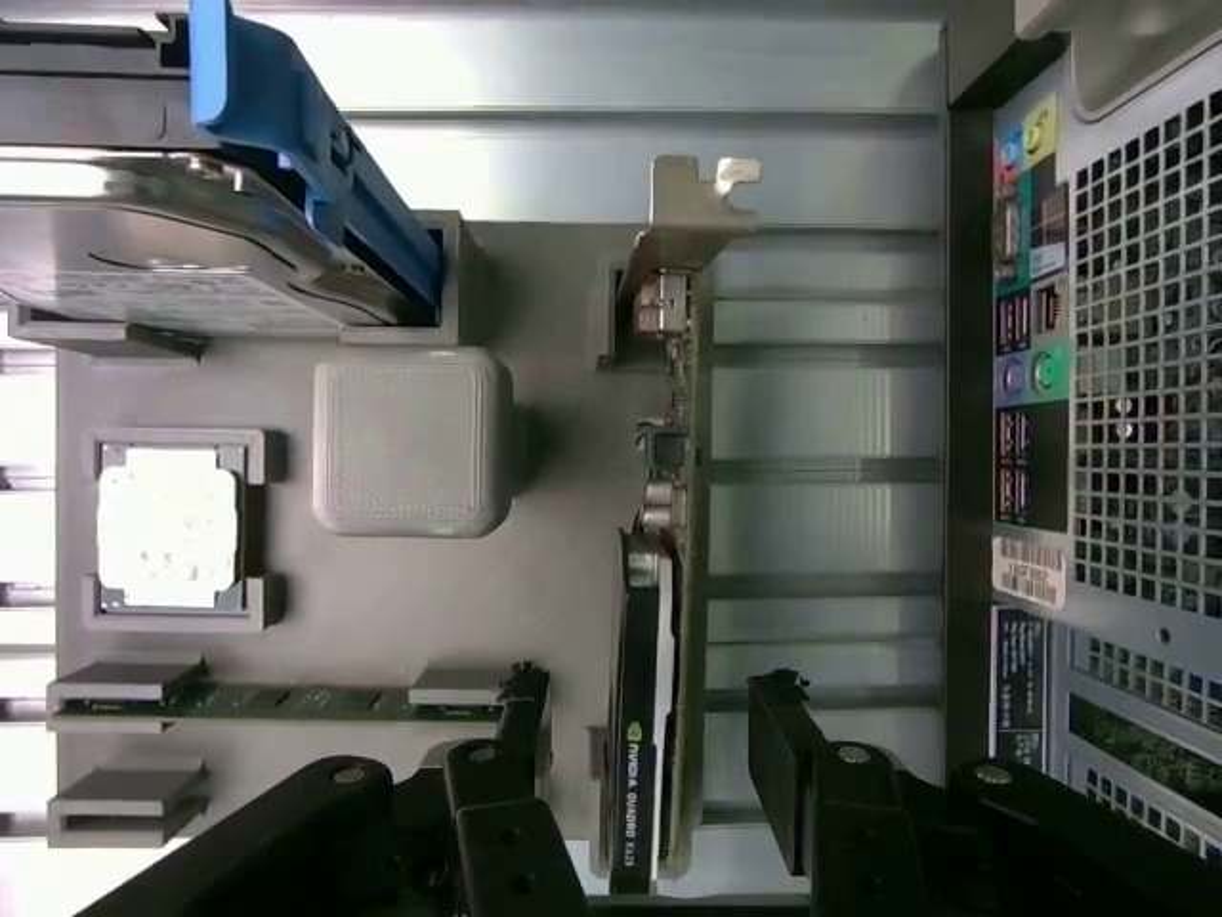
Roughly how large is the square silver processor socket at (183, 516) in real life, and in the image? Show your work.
Physical size ~ 6.4 cm
Edges: (183, 430), (183, 631)
Size in pixels = 631 - 430 = 201 px
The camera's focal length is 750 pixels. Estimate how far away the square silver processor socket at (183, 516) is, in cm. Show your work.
Depth = focal length * physical size / size in pixels = 750 * 6.4 / 201 = 23.9 cm
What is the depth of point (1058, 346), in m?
0.209
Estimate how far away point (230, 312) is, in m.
0.195
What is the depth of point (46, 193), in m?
0.107
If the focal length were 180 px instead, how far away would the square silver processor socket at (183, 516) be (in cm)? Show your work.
Depth = focal length * physical size / size in pixels = 180 * 6.4 / 201 = 5.7 cm
